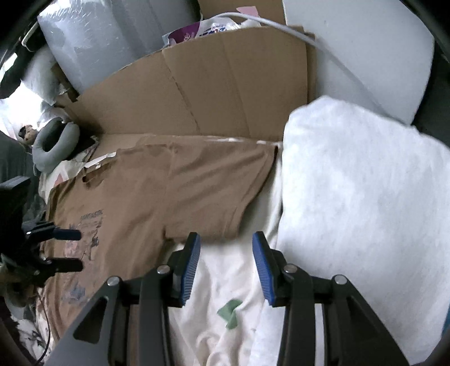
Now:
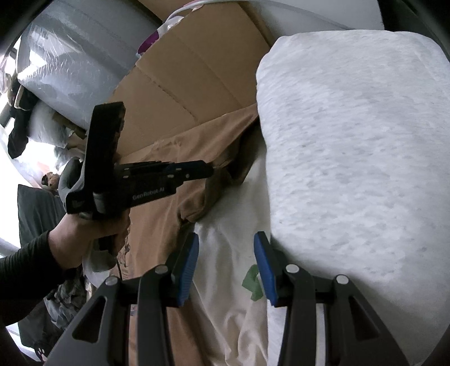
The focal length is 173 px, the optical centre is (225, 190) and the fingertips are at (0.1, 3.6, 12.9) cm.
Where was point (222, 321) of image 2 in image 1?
[194, 340]
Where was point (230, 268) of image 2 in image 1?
[208, 297]
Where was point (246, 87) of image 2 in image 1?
[267, 123]
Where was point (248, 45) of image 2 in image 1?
[290, 85]
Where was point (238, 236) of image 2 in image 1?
[222, 270]
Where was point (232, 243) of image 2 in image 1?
[215, 275]
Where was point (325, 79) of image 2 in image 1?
[356, 173]
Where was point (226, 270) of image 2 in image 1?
[204, 298]
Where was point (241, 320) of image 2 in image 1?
[213, 343]
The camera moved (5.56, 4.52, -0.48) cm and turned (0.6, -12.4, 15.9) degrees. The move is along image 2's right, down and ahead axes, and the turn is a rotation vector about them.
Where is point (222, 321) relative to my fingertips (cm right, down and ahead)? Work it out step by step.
In image 1: (194, 340)
Lens distortion: too large to triangulate
Depth by eye ~ 16.4 cm
Right of the camera ~ -0.4 cm
Down from the camera ~ 15.7 cm
Offset = (right, down, depth) - fingertips = (-0.4, 15.7, 16.4) - (0.1, 3.6, 12.9) = (-0.5, 12.1, 3.5) cm
Between the fingers? no
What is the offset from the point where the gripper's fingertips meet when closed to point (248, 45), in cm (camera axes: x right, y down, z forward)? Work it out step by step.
In image 1: (290, 85)
Lens distortion: noticeable, but triangulation still works here
Corrected for the turn = (290, 85) rotated by (-0.6, 12.4, -15.9) degrees = (300, 58)
Disparity in x = 300 - 248 = 52 px
Pixels from centre = 300 - 225 = 75 px
Depth = (focal length * move right - pixels from centre * move ahead) / disparity = (173 * 5.56 - 75 * (-0.48)) / 52 = (961.88 - (-36)) / 52 = 997.88 / 52 = 19.2 cm
Right of the camera ~ 3.5 cm
Down from the camera ~ -22.1 cm
Offset = (right, down, depth) - fingertips = (3.5, -22.1, 19.2) - (0.1, 3.6, 12.9) = (3.4, -25.7, 6.3) cm
Between the fingers? no
